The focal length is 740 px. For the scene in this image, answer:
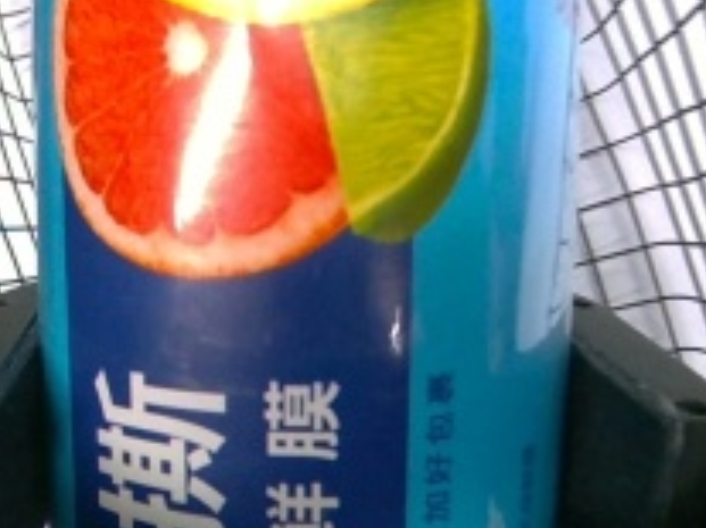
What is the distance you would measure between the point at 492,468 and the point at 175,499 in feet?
0.095

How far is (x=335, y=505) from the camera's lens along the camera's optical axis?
64 mm

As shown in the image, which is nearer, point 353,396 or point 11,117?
point 353,396

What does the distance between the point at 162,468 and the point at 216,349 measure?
1.3 cm

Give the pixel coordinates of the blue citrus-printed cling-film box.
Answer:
(305, 291)

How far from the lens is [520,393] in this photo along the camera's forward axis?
7.2 centimetres

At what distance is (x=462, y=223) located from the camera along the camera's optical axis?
64mm

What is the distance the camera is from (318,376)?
2.47 inches

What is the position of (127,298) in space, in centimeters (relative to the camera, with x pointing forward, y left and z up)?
(6.3, 2.0, -0.3)

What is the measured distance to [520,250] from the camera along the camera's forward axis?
2.70 inches

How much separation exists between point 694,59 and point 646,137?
0.066 ft

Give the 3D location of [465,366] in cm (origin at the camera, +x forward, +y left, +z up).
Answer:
(6.7, -0.9, -0.9)

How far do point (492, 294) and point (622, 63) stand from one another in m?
0.148

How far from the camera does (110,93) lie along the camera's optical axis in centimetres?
6.1

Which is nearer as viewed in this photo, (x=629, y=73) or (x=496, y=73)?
(x=496, y=73)

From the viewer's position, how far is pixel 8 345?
0.246 feet

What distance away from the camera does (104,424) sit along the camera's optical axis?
66mm
